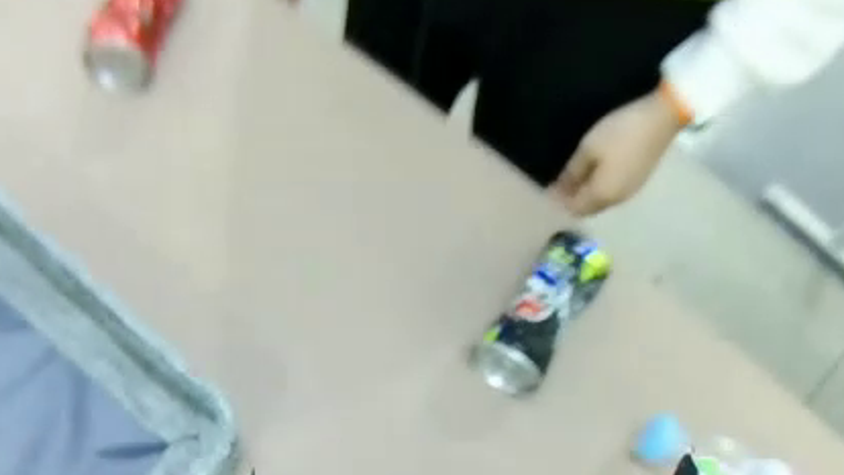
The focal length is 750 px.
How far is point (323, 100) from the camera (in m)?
0.549
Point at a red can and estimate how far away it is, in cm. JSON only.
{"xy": [133, 5], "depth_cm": 48.9}
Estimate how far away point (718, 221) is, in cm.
181.9
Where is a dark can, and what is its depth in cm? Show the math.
Pixel: (541, 312)
Edges: (491, 386), (593, 241)
Size in the image = √((593 − 491)² + (386 − 241)²) = 177 px
True size ≈ 12.0 cm
Depth = focal length × true size / size in the image = 750 × 12.0 / 177 = 50.8 cm
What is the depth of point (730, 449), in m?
0.476
